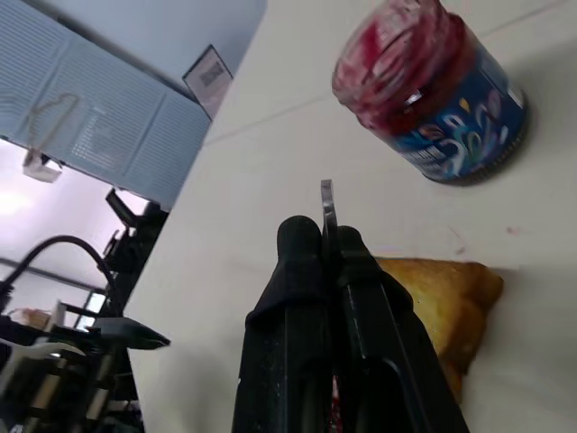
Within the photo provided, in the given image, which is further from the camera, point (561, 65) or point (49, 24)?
point (49, 24)

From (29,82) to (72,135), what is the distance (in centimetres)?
21.1

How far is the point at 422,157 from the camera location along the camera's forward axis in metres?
0.168

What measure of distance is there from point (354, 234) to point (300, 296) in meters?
0.031

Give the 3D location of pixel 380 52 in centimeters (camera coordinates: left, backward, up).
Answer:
(-4.0, -14.9, 6.9)

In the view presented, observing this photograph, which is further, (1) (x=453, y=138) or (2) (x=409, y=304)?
(1) (x=453, y=138)

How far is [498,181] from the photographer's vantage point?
169 millimetres

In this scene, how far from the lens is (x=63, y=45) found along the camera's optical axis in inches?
49.25

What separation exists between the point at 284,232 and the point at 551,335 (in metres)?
0.107

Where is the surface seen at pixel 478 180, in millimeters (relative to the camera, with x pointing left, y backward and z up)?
(-97, -178, 19)

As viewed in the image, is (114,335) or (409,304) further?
(114,335)

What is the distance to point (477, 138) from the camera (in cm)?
15.5

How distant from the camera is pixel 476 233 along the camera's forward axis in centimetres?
16.7

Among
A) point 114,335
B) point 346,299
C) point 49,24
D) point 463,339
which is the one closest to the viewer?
point 346,299

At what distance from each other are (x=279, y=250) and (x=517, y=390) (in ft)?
0.355

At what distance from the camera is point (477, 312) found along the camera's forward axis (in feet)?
0.467

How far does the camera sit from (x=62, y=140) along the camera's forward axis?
1.300m

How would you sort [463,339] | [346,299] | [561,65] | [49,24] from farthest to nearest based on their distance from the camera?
[49,24]
[561,65]
[463,339]
[346,299]

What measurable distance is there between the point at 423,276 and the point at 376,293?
10.2 cm

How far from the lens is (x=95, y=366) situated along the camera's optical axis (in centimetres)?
23.8

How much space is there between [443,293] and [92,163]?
147.3 centimetres

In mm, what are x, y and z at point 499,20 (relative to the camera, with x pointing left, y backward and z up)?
(-128, -212, 119)

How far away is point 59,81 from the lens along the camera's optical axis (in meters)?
1.261
